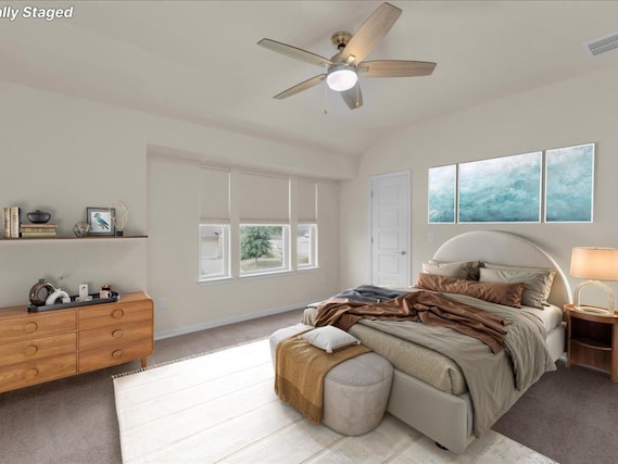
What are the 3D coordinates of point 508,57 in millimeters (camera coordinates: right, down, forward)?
(1960, -1724, 3020)

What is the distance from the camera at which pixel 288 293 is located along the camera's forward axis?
5.08 meters

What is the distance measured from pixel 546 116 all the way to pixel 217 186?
416cm

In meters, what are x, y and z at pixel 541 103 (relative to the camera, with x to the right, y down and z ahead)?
(2.67, -1.48, 3.55)

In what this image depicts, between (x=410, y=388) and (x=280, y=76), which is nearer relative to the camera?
(x=410, y=388)

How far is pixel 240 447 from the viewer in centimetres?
188

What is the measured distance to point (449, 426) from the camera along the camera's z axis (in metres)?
1.83

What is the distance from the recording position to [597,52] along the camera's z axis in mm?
2914

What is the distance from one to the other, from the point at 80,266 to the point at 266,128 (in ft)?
9.10

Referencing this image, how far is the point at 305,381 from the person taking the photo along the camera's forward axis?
6.96ft

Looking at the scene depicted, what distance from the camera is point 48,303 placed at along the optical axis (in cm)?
245

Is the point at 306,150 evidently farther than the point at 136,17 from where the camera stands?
Yes

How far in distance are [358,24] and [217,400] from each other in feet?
10.9

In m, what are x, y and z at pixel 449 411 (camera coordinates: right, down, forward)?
(0.84, 1.08, 1.83)

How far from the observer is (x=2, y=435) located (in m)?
1.94

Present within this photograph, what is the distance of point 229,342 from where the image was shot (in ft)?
11.7

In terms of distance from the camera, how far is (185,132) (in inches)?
140

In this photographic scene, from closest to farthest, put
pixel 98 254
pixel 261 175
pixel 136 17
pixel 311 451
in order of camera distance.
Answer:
pixel 311 451
pixel 136 17
pixel 98 254
pixel 261 175

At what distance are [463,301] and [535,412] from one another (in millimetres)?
1014

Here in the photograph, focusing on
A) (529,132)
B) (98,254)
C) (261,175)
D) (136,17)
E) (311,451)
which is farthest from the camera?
(261,175)

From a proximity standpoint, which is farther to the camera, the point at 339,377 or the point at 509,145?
the point at 509,145

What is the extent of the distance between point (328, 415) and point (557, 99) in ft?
13.3

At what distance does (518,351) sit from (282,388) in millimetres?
1803
